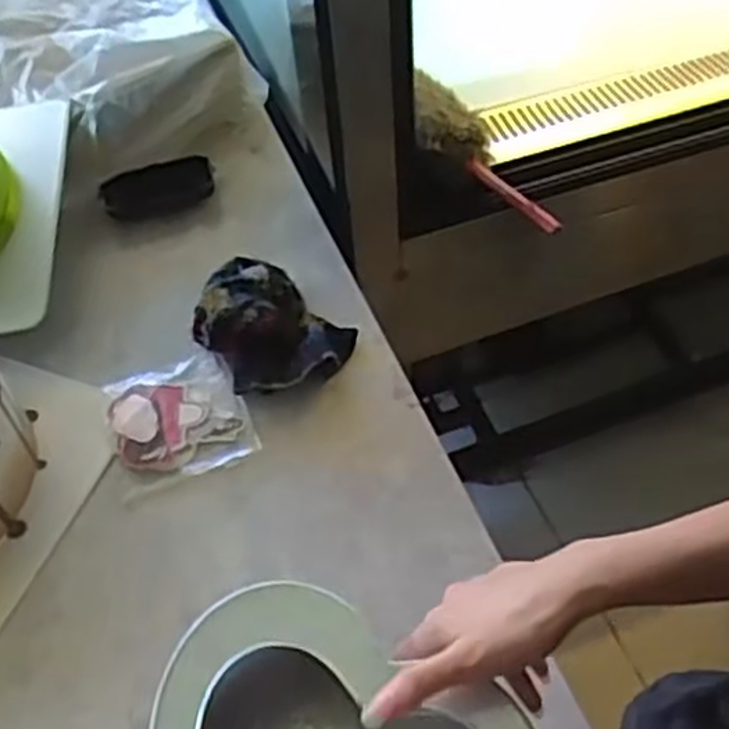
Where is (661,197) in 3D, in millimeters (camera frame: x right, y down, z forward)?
(340, -191, 1040)

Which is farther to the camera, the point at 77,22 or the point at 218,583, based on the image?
the point at 77,22

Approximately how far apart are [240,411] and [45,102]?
1.281 feet

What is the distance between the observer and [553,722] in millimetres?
632

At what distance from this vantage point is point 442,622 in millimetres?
490

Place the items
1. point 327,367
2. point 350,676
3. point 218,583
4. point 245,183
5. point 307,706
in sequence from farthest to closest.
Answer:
1. point 245,183
2. point 327,367
3. point 218,583
4. point 307,706
5. point 350,676

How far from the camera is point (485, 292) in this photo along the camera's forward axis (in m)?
1.051

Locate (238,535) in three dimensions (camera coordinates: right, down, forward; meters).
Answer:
(-0.094, 0.128, 0.711)

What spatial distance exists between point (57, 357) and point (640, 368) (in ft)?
3.358

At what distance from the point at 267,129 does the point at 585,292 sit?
0.433 m

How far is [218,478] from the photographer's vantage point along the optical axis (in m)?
0.738

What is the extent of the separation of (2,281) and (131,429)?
19.6 cm

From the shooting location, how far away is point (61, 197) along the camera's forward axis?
0.899 meters

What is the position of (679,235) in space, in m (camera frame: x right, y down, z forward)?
(0.386, -0.158, 1.115)

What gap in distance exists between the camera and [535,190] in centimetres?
93.8

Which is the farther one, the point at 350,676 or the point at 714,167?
the point at 714,167

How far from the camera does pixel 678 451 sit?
148.3 cm

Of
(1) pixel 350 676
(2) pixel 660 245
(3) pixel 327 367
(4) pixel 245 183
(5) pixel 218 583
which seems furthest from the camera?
(2) pixel 660 245

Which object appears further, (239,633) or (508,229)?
(508,229)

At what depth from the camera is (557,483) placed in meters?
1.467

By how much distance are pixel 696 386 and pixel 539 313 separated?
0.450 meters

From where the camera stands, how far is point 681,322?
149.3 centimetres

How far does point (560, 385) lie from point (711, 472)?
28.4cm
